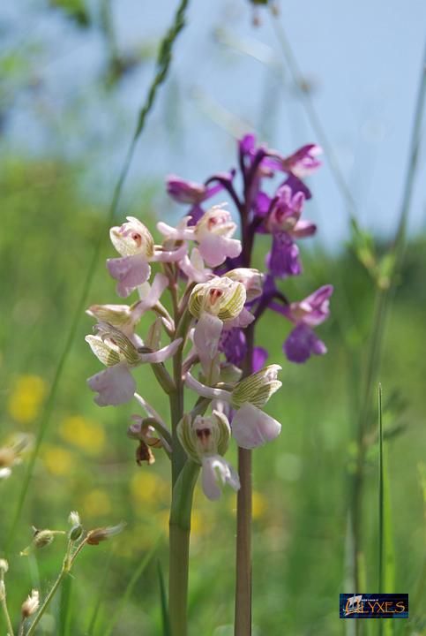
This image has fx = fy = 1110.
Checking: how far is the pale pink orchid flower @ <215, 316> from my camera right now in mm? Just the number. 197
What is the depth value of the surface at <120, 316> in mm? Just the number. 207
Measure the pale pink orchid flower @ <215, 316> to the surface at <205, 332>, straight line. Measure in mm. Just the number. 4
